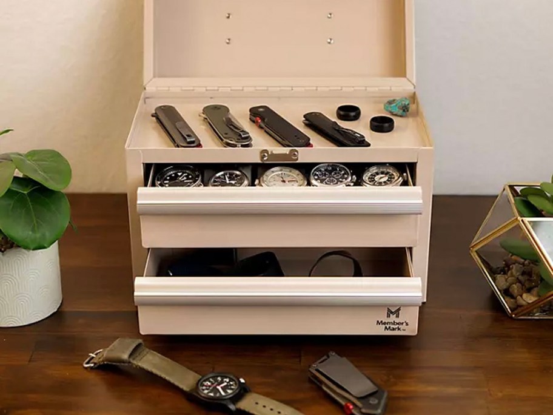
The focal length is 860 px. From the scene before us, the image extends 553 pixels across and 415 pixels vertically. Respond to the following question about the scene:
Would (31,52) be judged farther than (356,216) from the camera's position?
Yes

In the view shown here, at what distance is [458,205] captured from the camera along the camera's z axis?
125cm

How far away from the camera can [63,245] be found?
1.15 metres

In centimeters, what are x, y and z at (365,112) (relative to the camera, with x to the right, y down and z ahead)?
(11, -12, 108)

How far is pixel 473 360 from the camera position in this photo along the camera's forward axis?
3.00 feet

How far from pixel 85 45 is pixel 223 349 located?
1.69ft

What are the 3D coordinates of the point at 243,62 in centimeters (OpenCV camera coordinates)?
(-4, -19, 114)

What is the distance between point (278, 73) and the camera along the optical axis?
114cm

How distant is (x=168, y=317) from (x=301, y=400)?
167 millimetres

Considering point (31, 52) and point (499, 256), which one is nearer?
point (499, 256)

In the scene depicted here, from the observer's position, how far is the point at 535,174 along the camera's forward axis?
4.23 ft

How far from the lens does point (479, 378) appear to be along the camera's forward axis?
0.89 meters

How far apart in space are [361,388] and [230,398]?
129 millimetres

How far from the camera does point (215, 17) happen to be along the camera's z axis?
1.14 metres

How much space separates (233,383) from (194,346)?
0.34 feet

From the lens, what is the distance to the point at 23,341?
0.95 meters

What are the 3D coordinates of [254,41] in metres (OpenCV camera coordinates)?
(-0.03, -0.22, 1.14)

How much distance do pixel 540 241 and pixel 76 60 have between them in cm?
68

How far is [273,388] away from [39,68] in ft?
2.03

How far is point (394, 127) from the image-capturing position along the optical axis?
1034mm
